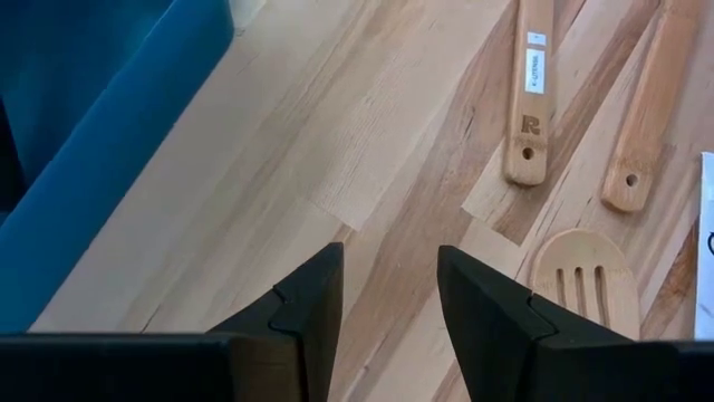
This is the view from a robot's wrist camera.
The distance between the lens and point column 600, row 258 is 222 millimeters.
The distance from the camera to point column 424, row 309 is 214 millimeters.
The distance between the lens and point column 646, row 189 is 222 millimeters.
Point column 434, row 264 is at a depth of 218 millimeters.
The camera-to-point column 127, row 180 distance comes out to 208 millimeters.
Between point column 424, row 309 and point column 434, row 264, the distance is 28 millimeters.
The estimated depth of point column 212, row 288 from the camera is 210 millimeters.
